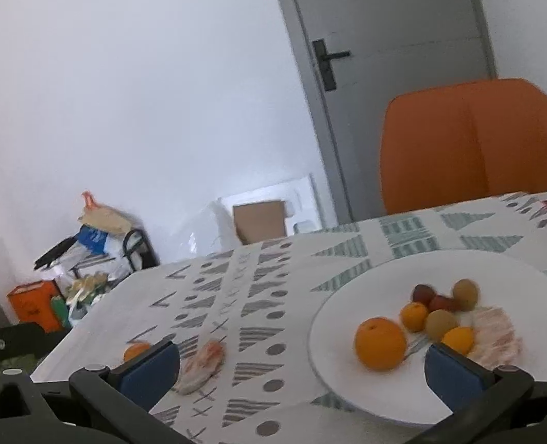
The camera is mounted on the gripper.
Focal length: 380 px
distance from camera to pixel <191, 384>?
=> Roughly 31.6 cm.
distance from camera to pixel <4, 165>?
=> Roughly 198.3 cm.
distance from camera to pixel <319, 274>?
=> Roughly 44.2 cm.
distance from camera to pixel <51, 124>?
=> Roughly 185.0 cm.
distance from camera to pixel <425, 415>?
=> Roughly 20.2 cm.
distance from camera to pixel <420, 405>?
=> Roughly 22.3 cm.
